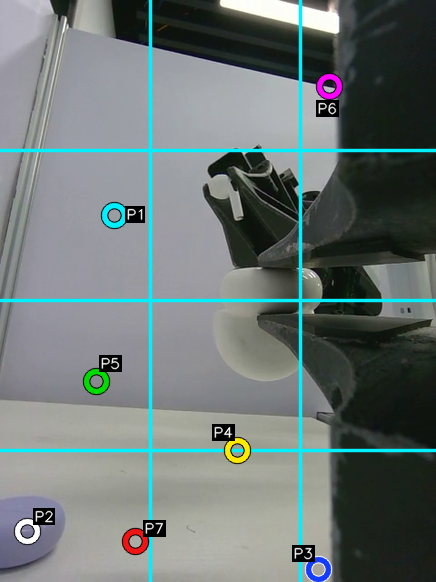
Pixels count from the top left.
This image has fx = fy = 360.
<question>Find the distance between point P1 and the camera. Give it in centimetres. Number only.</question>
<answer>84.0</answer>
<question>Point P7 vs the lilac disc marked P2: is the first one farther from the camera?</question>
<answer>Yes</answer>
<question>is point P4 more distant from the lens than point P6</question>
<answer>No</answer>
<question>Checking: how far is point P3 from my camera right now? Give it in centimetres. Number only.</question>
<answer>19.4</answer>
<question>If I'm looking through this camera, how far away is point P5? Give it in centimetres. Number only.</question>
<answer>76.5</answer>
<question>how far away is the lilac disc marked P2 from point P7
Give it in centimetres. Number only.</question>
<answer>6.2</answer>
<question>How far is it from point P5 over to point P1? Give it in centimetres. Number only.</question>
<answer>38.0</answer>
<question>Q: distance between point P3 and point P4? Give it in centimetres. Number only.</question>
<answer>24.8</answer>
